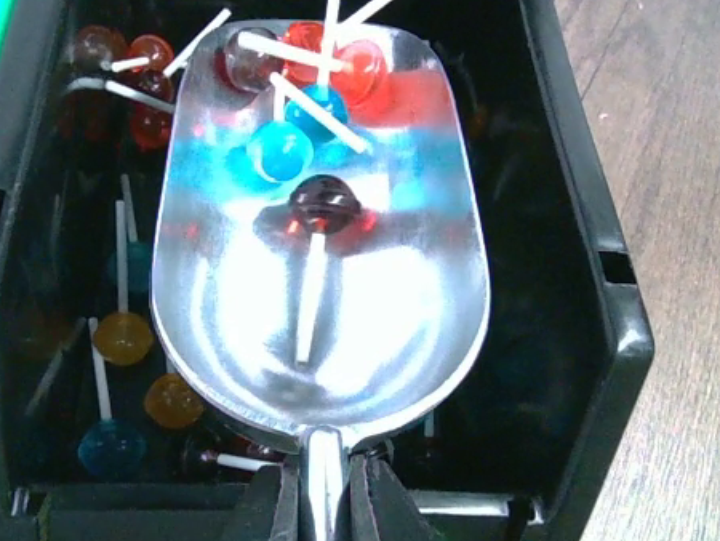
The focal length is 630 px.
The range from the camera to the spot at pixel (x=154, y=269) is 0.104 m.
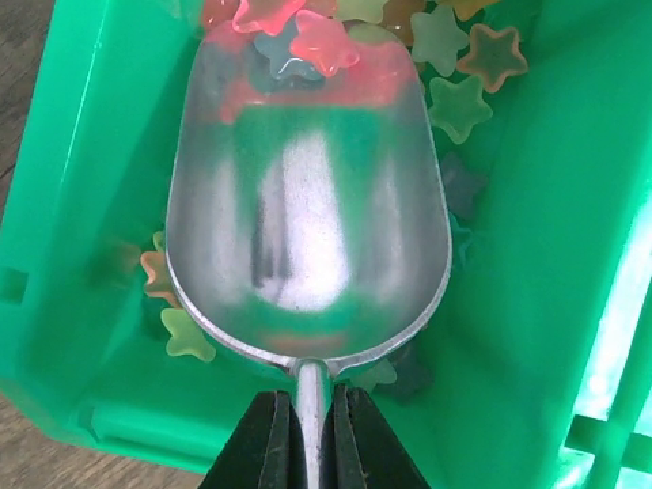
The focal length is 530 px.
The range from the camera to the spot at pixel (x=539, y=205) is 0.132 m.
